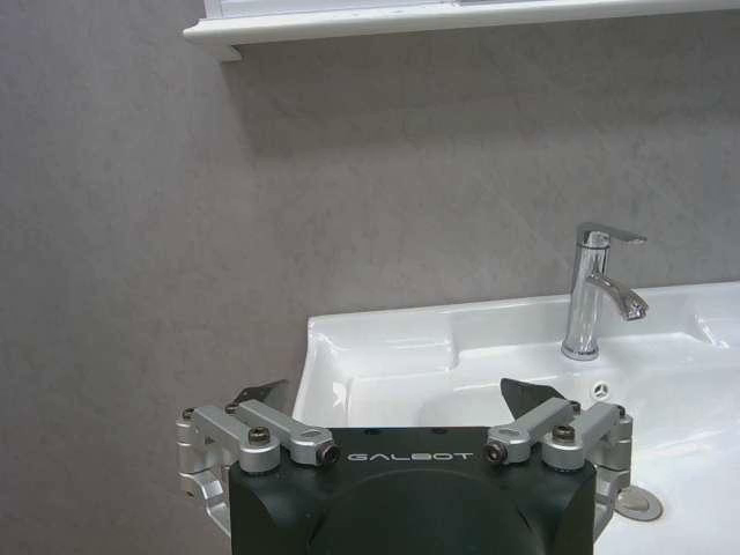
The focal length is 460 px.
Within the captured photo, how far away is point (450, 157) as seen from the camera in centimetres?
63.6

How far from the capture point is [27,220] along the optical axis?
647mm

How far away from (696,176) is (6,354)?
1086mm

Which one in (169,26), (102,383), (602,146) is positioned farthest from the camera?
(102,383)

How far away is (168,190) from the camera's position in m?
0.639

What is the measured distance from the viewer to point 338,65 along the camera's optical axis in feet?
1.949

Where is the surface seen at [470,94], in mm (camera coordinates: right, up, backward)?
(134, 259, -611)

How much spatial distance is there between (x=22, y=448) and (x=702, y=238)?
114.9 cm

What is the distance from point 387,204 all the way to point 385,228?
0.116 ft

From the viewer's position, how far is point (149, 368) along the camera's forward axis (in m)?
0.721

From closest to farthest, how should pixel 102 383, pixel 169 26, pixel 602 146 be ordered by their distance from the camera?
pixel 169 26
pixel 602 146
pixel 102 383

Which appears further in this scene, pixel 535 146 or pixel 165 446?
pixel 165 446

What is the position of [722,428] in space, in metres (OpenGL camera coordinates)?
(0.466, -0.190, -0.596)

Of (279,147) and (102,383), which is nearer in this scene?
(279,147)

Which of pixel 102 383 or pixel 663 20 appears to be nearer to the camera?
pixel 663 20

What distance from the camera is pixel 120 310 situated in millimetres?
690

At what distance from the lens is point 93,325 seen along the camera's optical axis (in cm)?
69.7

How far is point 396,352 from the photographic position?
0.663m

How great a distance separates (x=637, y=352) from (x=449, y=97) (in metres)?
0.454

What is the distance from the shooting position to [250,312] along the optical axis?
69.6 centimetres

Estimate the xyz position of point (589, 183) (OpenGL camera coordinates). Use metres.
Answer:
(0.317, 0.148, -0.655)

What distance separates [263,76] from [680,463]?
2.464ft

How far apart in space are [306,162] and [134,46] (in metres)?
0.264
